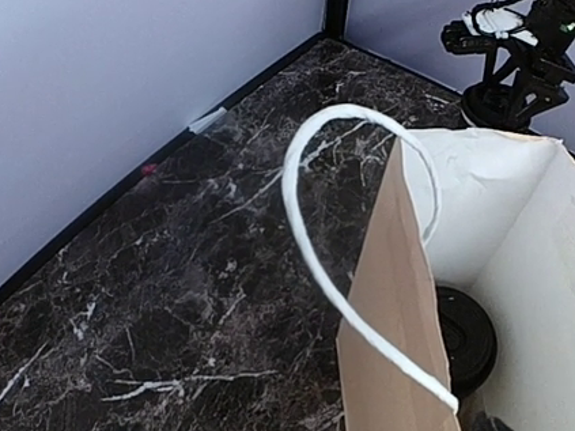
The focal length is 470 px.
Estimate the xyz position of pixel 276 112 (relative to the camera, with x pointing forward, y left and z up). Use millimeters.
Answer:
(647, 16, 145)

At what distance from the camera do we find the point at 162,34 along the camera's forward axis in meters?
0.509

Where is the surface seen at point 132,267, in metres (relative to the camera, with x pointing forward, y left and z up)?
(0.488, 0.169, -0.057)

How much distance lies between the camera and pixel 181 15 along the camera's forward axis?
1.694 feet

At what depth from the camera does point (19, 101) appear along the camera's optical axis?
1.283ft

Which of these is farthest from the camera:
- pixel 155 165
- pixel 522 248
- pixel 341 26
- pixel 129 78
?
pixel 341 26

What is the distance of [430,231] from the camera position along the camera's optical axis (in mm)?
295

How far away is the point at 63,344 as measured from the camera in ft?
1.403

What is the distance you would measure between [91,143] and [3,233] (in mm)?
144

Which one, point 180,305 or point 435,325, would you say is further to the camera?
point 180,305

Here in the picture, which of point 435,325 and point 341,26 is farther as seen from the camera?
point 341,26

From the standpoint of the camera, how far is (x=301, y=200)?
21.72 inches

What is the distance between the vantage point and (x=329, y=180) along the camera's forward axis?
0.573 meters

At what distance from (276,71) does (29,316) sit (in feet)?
1.706

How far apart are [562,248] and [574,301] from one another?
0.108 ft

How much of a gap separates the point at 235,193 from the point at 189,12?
230 mm

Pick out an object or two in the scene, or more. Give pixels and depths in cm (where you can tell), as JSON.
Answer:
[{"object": "lidded cup", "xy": [464, 336], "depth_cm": 31.0}, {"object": "bag", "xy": [401, 420]}]

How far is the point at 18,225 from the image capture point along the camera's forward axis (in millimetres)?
458
